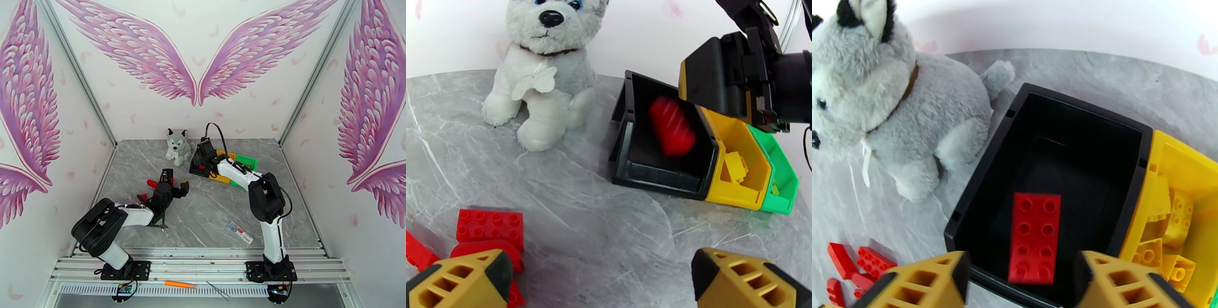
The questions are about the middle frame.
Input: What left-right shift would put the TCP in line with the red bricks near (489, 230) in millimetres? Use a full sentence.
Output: Compared with the fingertips, the red bricks near (489, 230) sit off to the side by 100 millimeters left.
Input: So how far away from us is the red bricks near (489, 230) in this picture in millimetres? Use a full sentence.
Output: Judging by eye, the red bricks near (489, 230) are 157 millimeters from the camera.
